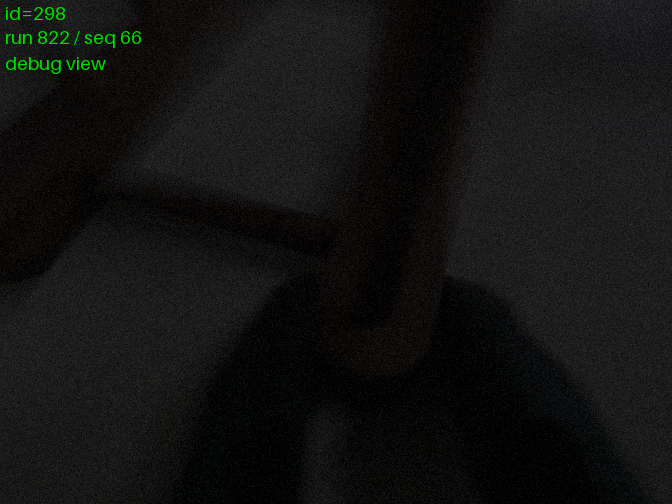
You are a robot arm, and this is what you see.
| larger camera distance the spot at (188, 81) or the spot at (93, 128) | the spot at (188, 81) |
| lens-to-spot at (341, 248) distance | 3.5 in |
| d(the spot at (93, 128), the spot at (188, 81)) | 1.7 in |
